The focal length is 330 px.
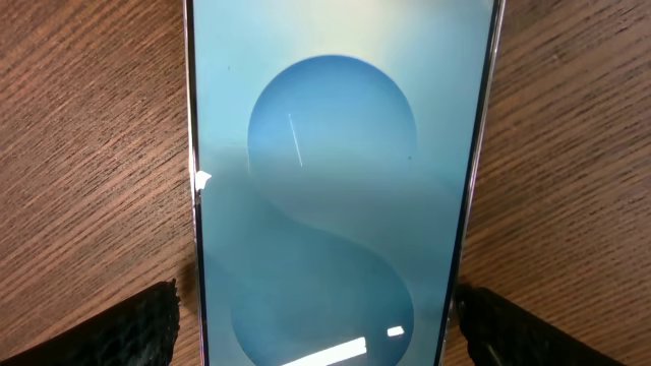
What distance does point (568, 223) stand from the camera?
9.1cm

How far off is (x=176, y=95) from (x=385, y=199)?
0.061m

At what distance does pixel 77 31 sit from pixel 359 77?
0.073m

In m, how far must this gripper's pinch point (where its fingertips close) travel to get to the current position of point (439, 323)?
0.035

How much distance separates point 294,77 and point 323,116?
0.037 ft

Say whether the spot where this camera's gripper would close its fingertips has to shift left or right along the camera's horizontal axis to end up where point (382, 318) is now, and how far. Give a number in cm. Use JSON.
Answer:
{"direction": "right", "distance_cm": 1.7}

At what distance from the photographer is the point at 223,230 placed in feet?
0.290

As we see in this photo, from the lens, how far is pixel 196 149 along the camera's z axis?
84mm

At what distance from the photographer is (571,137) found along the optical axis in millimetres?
86

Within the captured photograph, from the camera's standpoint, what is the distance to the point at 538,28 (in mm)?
79

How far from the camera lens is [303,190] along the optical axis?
0.084 m

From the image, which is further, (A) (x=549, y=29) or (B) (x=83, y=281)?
(B) (x=83, y=281)

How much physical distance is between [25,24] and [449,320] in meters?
0.142

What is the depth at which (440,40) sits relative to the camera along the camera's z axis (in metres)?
0.076

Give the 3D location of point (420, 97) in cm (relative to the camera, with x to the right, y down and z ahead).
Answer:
(2.3, -2.1, 7.9)

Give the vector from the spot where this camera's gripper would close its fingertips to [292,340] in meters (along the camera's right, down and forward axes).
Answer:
(-0.009, 0.012, 0.000)

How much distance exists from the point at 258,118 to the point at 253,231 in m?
0.030

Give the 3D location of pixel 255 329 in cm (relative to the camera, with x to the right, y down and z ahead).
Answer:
(-2.1, 4.3, 9.6)

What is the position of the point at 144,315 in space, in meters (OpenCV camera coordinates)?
(-0.044, 0.032, 0.079)

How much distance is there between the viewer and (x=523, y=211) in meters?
0.091

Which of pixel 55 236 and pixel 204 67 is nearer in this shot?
pixel 204 67

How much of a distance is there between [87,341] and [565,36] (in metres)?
0.123

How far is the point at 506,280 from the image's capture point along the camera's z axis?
0.096 m
